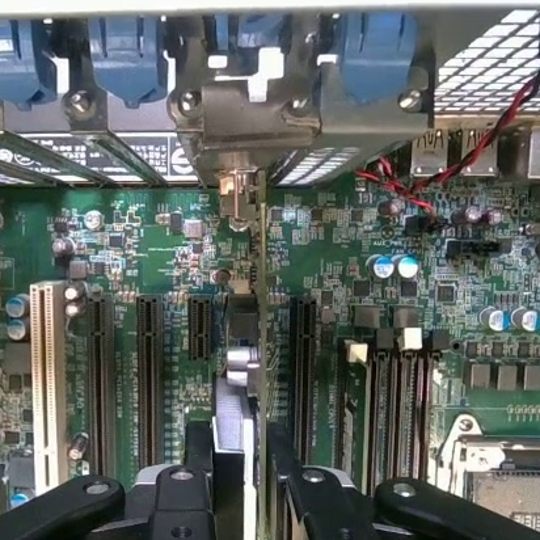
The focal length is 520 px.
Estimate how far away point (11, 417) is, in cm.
21.8
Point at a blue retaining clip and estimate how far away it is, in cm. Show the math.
Location: (127, 51)
Edges: (94, 65), (161, 56)
Apparent span = √((161 - 94)² + (65 - 56)²) = 68 px
Physical span ≈ 1.1 cm
Depth = focal length × physical span / apparent span = 520 × 1.1 / 68 = 8.4 cm
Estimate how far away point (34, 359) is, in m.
0.204
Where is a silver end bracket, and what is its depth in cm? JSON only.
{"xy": [237, 125], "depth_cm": 9.8}
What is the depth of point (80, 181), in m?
0.202
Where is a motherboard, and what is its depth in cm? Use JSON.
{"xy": [344, 223], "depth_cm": 20.6}
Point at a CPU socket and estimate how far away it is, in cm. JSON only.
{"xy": [531, 484], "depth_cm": 20.8}
